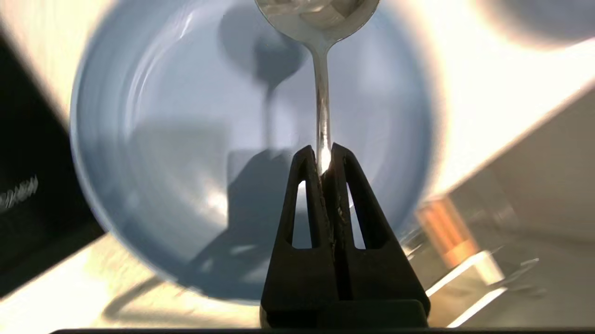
Operator: I'm checking: point 47,284 further than 8 centimetres from the camera?
Robot: Yes.
Operator: I'm checking: point 223,94 further than 10 centimetres from the camera?
Robot: Yes.
Operator: I'm checking: point 247,99 further than 9 centimetres from the camera?
Robot: Yes.
Operator: I'm checking: point 217,192 further than 9 centimetres from the camera?
Robot: Yes.
Operator: I'm checking: point 52,233 further than 40 centimetres from the camera?
Robot: No.
Operator: I'm checking: point 259,226 further than 50 centimetres from the camera?
Robot: No.
Operator: Find the distance between point 259,226 and point 247,99. Use centimeters. Roughly is fine. Spell it out.
Robot: Eight centimetres.
Operator: Let me know the depth of point 379,86. Use centimeters. Roughly is fine. Spell it out.
Robot: Nineteen centimetres.
